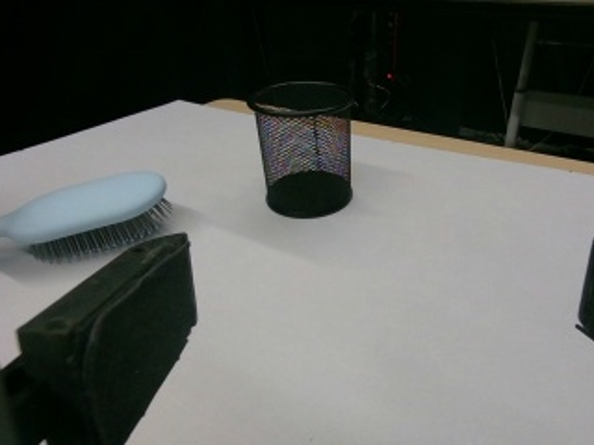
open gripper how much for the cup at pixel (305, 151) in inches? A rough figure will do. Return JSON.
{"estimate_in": 3}
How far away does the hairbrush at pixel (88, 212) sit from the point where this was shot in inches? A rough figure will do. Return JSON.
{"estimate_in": 12}
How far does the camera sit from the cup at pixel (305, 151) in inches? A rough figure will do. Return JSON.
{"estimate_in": 13}
